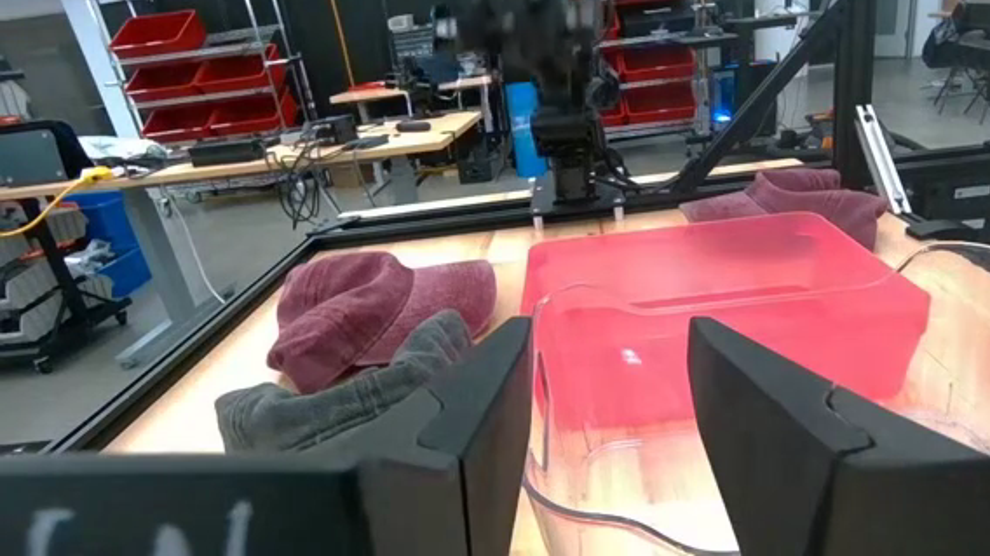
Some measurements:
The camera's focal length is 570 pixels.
Work out where to send the fingers, relative to themselves, to reach the grey hat at pixel (340,391). Report lengths in mm. Reply in plain English.
My fingers reach the grey hat at pixel (340,391) once I move 149 mm left, 148 mm down and 201 mm forward.
In gripper-forward terms, how far away is the maroon hat at pixel (377,305) from the tips in mm? Reply in plain English.
Moving straight along its axis, the tool tip reaches the level of the maroon hat at pixel (377,305) after 322 mm.
Tell me the sideways distance I'd have to cover to line up with the maroon hat at pixel (377,305). Report lengths in mm. Reply in plain English.
Laterally, the maroon hat at pixel (377,305) lies away from the gripper tips by 164 mm left.
